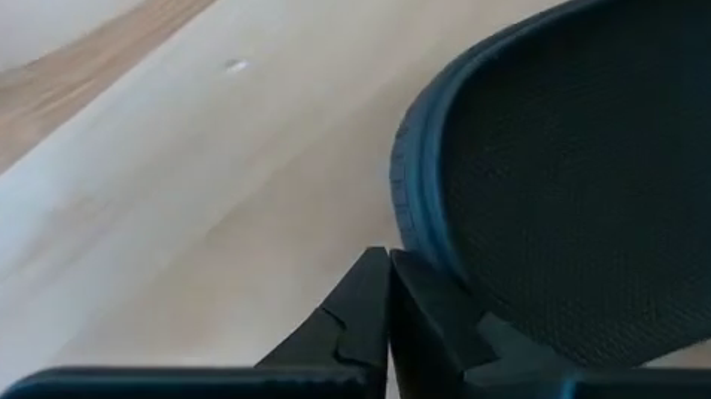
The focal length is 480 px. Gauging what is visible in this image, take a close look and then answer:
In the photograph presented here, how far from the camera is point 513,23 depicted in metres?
0.126

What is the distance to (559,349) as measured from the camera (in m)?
0.123

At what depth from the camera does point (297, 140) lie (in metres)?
0.122

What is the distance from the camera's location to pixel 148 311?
120 mm

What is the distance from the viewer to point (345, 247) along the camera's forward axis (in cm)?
12.3

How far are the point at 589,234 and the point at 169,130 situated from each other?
110 mm

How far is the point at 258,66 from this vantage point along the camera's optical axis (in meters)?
0.120

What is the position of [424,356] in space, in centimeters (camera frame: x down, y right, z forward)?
(2.4, 1.1, 7.6)

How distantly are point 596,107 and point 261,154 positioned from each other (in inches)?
3.43

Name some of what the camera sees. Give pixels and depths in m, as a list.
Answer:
- sole (617, 171): 0.125 m

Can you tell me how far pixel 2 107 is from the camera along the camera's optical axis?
115 mm

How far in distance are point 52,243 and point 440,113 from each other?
0.100 meters

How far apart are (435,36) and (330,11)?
0.028 metres

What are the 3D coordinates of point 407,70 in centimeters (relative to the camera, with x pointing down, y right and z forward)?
(-3.3, 1.3, 12.4)

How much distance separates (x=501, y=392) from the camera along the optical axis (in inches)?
1.97
